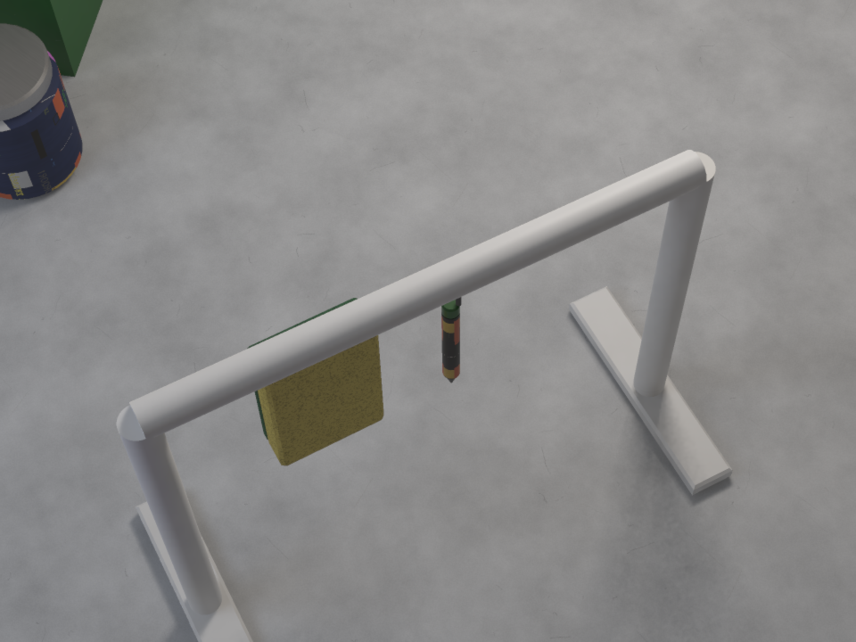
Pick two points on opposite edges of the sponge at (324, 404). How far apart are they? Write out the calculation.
Actual size ~ 7.3 cm
Endpoints: (263, 432), (381, 378)
Apparent size = sqrt((381 - 263)**2 + (432 - 378)**2) = 130 px
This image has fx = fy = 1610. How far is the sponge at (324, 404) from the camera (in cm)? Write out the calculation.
Distance from the camera = focal length * actual size / apparent size = 1610 * 7.3 / 130 = 90.4 cm
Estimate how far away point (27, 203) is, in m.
1.179
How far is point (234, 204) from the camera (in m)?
1.176
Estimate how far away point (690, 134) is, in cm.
120.1
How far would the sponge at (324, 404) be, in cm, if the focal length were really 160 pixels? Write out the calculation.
Distance from the camera = focal length * actual size / apparent size = 160 * 7.3 / 130 = 9.0 cm
